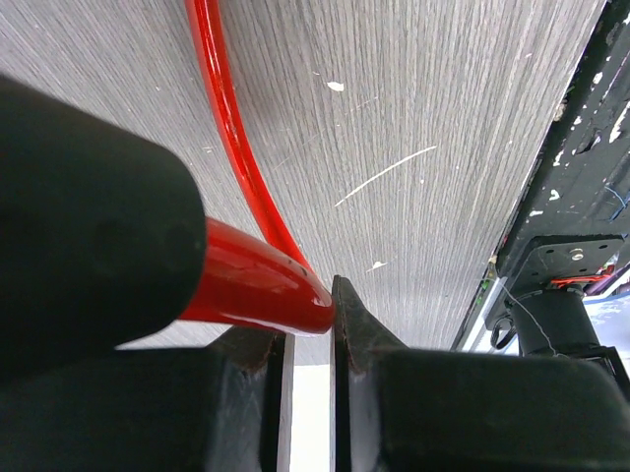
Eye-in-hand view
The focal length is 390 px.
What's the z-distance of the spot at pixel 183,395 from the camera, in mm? 34 mm
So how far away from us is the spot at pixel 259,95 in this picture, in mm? 196 mm
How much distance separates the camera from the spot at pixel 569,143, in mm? 225 mm
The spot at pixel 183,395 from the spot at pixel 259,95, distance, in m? 0.185 m
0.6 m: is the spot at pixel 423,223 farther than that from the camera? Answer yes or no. no
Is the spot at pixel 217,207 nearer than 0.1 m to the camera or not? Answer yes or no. no
